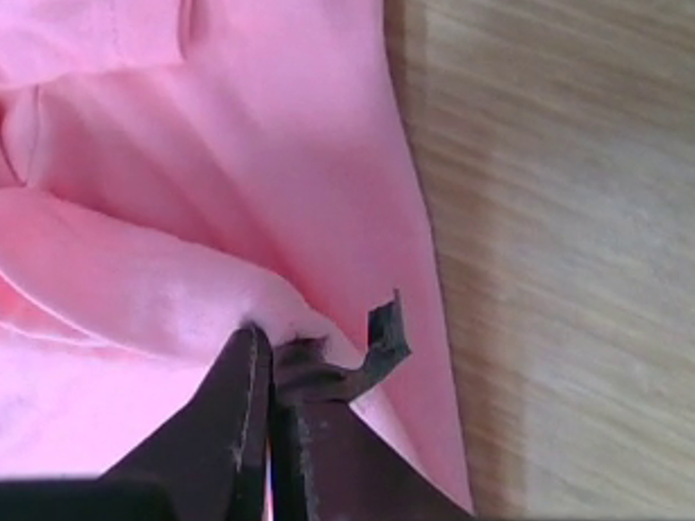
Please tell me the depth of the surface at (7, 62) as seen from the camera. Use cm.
The surface at (7, 62) lies at roughly 20.1 cm from the camera.

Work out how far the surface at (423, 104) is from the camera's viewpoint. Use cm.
Along the camera's viewing axis, the surface at (423, 104) is 17.3 cm out.

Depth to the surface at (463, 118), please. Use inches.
Along the camera's viewing axis, the surface at (463, 118) is 6.7 in out.

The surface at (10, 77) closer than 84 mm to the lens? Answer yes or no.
No.

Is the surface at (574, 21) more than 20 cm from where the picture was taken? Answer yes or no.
No.

